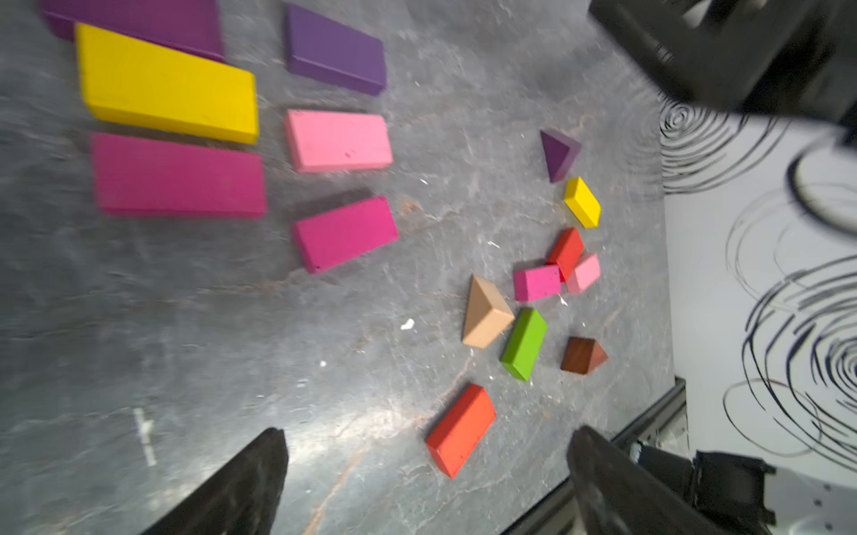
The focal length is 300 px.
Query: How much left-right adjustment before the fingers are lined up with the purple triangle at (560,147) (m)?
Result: 0.15 m right
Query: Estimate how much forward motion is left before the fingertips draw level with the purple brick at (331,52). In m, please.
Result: Roughly 0.15 m
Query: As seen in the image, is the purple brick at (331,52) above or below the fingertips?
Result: Above
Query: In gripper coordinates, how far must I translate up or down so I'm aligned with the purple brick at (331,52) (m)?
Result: 0.12 m up
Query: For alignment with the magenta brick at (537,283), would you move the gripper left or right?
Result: Right
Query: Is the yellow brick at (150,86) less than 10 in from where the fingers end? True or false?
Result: True
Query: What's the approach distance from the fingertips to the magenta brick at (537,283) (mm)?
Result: Roughly 197 mm
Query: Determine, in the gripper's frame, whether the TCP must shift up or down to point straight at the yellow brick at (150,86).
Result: Up
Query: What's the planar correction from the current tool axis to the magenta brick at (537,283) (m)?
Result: 0.11 m right and 0.06 m down
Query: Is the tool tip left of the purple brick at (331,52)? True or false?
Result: False
